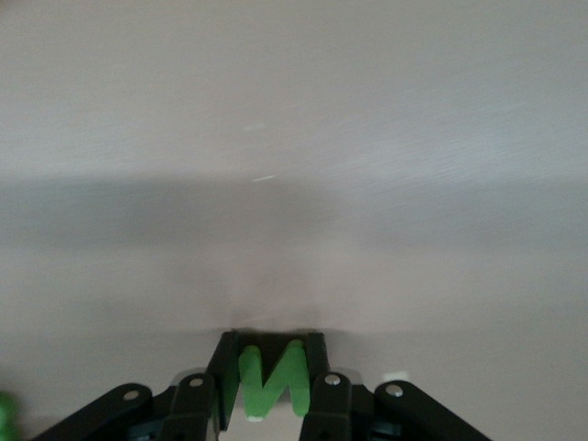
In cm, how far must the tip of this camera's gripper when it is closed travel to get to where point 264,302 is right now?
2.5

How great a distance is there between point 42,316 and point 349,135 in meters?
0.156

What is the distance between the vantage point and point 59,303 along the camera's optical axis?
0.510ft

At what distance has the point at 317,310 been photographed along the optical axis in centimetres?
15.8

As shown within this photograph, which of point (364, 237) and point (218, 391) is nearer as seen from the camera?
point (218, 391)

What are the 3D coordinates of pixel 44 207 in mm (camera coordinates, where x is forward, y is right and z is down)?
(151, -108, -6)

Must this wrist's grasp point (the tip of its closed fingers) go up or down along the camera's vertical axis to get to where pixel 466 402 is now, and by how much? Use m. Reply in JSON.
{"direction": "down", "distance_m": 0.024}

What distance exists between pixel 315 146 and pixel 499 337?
0.120 m

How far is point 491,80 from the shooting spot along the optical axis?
0.151 m

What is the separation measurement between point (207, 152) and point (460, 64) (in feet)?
0.374

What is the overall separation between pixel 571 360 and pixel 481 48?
146 mm

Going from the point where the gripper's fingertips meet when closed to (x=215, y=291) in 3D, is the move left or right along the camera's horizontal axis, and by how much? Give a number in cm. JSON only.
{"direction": "left", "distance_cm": 2.5}

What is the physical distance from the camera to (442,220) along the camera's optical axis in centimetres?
15.5

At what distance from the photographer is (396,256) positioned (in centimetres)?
15.6

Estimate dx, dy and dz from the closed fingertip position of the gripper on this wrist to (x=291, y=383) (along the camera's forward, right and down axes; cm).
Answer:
(-1.7, 0.9, 0.7)

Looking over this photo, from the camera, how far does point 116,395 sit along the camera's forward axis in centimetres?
10.7

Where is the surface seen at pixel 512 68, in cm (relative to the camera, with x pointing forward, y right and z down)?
(15.1, 9.2, -6.6)

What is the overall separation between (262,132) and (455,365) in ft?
0.444

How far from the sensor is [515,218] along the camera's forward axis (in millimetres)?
156

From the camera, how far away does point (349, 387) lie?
113mm

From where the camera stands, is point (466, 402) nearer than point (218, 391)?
No

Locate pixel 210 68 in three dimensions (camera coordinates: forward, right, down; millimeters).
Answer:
(148, -36, -64)

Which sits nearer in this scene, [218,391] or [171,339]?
[218,391]

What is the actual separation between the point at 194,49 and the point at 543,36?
0.484 feet

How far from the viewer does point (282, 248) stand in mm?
155
